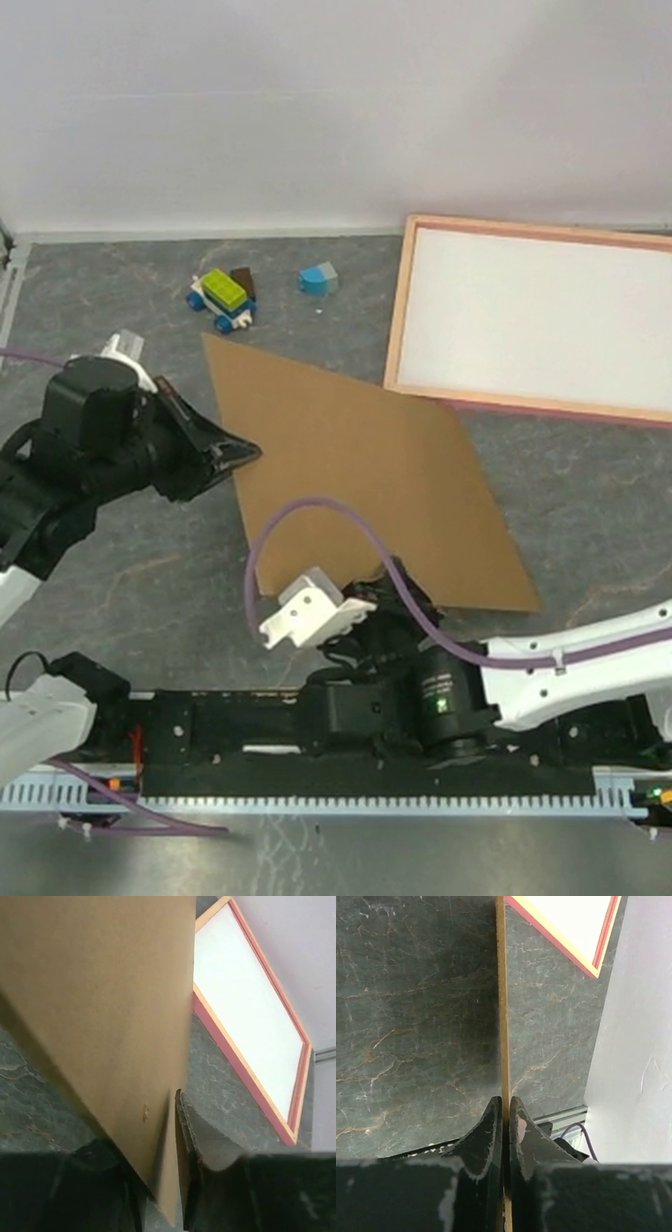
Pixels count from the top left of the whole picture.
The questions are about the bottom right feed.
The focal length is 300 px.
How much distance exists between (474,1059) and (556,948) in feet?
0.905

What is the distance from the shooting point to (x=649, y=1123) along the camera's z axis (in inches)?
30.58

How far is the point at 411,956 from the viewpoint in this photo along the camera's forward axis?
0.363 m

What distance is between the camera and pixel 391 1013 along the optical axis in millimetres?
361

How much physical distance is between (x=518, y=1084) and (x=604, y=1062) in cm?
36.6

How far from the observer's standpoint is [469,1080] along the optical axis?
0.486 meters

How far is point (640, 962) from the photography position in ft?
2.559

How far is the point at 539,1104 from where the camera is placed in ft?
2.205

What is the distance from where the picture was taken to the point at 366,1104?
364 mm

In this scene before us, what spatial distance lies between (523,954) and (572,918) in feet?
0.517

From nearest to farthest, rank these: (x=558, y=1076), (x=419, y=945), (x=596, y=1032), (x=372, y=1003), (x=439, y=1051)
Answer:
(x=372, y=1003) < (x=419, y=945) < (x=439, y=1051) < (x=558, y=1076) < (x=596, y=1032)

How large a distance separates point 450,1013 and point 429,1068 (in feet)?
0.270

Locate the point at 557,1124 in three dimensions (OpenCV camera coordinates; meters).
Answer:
(0.134, 0.155, 0.762)

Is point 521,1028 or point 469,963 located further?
point 521,1028

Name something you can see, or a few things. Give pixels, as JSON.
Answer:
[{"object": "board", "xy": [502, 1001]}]

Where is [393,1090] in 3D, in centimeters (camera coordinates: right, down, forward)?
(-14.0, 3.4, 38.7)

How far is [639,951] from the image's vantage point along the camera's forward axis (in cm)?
78.1

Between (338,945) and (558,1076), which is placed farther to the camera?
(558,1076)
